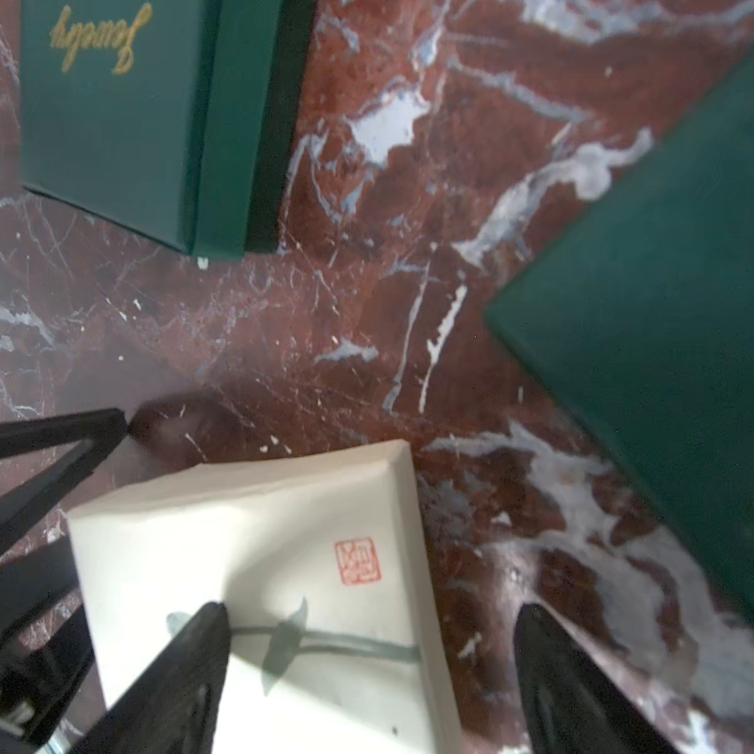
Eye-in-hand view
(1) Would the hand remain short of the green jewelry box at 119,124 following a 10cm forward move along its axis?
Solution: no
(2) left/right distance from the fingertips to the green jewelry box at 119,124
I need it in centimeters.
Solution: left by 6.5cm
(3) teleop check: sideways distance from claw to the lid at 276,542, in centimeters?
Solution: left by 2.1cm
